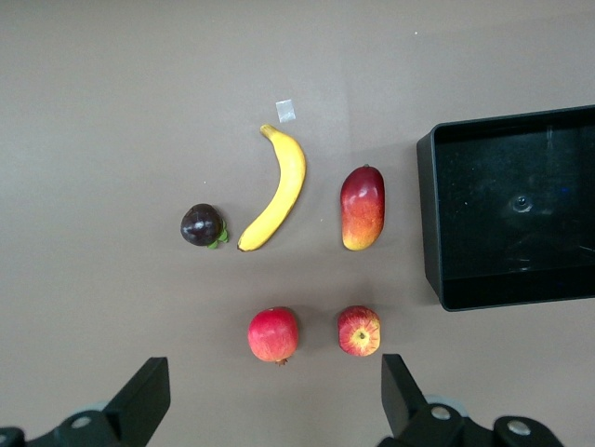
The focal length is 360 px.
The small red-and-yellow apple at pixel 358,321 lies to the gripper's right.
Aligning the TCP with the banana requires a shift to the left.
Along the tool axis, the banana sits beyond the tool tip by 36.9 cm.
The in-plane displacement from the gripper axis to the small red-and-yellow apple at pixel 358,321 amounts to 9.4 cm right and 10.5 cm down.
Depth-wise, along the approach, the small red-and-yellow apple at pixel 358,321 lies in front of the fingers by 35.0 cm.
